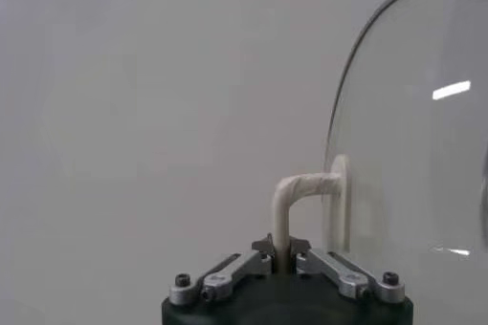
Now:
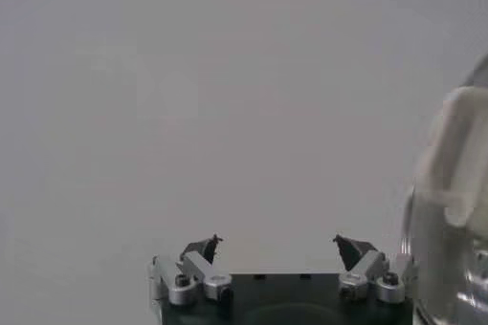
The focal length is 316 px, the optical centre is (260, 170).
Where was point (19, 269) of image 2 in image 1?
out of view
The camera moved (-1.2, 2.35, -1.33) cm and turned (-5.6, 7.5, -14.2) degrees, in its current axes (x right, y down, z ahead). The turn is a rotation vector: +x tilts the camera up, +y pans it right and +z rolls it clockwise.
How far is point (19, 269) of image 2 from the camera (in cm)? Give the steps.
Same point in image 1: out of view, so can't triangulate
Estimated depth ≈ 48.3 cm
